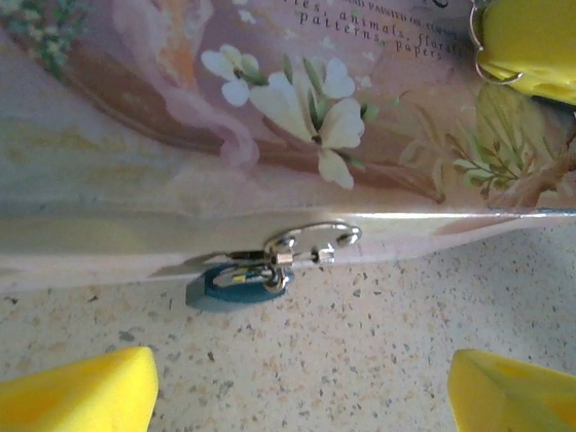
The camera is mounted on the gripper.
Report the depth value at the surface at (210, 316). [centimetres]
14.5 cm
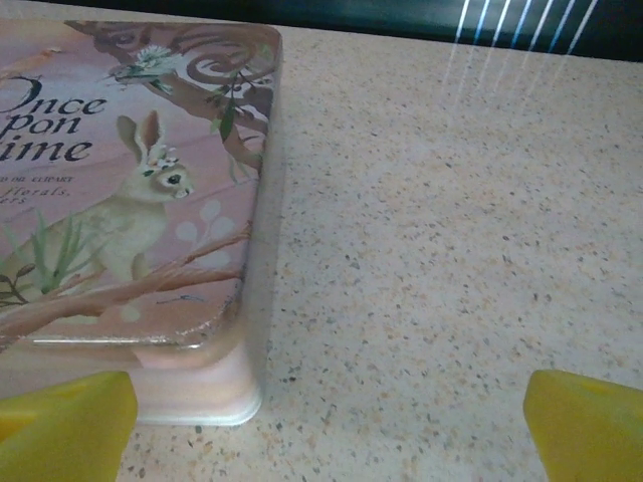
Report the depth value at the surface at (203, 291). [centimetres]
10.3 cm
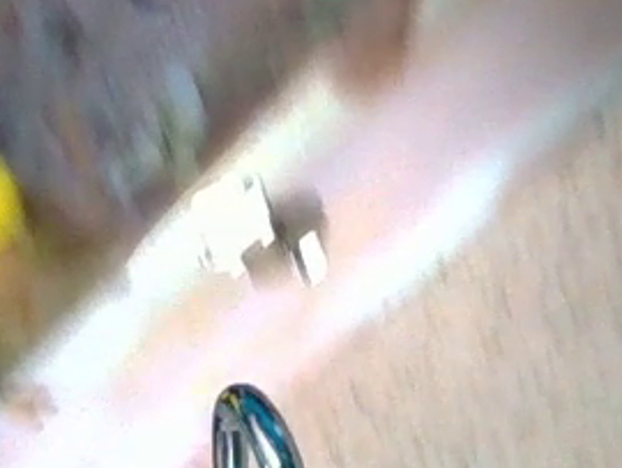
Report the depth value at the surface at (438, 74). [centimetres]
19.7 cm
